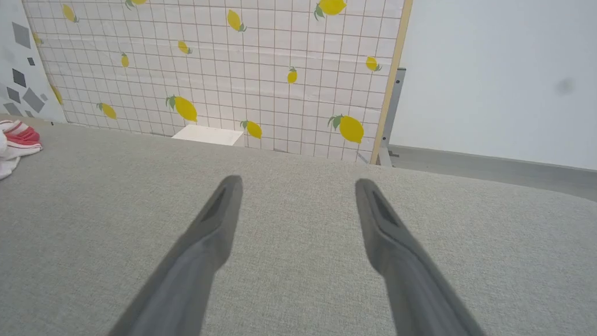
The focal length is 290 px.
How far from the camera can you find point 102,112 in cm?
109.0

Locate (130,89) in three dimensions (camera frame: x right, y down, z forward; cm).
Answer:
(-61.8, -28.7, 101.1)

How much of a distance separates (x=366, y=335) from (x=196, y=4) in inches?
36.40

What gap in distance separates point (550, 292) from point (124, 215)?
17.28 inches

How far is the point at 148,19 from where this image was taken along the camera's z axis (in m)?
0.861

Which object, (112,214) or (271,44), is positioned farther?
(271,44)

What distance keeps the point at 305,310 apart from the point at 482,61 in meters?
1.028

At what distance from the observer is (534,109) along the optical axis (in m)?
0.979

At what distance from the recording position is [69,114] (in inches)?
44.34

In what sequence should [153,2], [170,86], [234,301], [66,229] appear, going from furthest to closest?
1. [170,86]
2. [153,2]
3. [66,229]
4. [234,301]

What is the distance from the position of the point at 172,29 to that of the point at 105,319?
0.887 meters

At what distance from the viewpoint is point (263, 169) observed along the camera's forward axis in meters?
0.418

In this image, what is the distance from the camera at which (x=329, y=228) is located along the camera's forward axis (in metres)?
0.317

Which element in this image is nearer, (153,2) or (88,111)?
(153,2)

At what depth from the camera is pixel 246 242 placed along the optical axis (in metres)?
0.291

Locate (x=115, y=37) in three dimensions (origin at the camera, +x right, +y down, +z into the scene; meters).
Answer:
(-0.617, -0.438, 0.911)

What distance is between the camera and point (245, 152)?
0.465m

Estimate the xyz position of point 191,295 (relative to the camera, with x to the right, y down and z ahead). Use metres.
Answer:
(-0.025, 0.030, 0.068)

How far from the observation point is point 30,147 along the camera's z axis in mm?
420

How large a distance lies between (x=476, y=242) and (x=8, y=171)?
0.607 meters

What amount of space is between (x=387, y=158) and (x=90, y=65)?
44.87 inches

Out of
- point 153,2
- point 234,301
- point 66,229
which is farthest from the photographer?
point 153,2

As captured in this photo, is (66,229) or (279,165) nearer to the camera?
(66,229)
